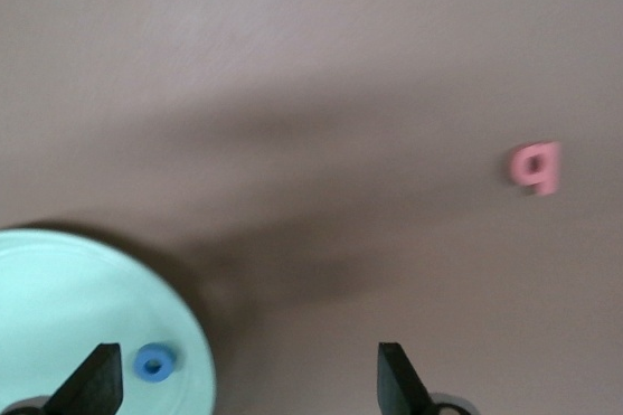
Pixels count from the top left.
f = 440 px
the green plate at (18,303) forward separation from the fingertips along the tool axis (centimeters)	9.6
